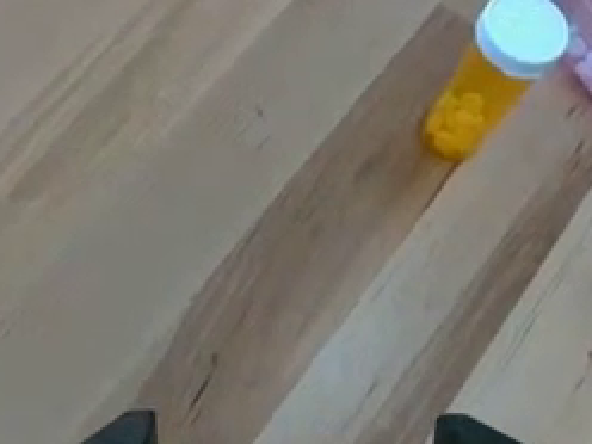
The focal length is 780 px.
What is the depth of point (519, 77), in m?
0.23
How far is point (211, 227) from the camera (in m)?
0.27
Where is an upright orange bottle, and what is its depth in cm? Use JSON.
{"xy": [485, 75], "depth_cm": 24.1}
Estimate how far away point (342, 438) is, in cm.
25.0
